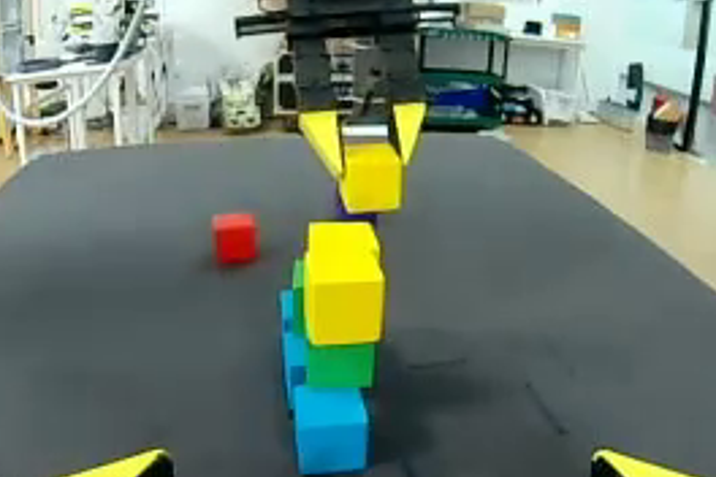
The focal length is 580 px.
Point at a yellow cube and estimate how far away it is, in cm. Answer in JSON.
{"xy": [370, 163], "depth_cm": 31.1}
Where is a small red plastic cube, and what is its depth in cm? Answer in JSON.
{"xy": [237, 231], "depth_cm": 42.1}
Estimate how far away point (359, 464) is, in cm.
24.7
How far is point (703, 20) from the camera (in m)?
3.768
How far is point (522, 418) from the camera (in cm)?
28.6
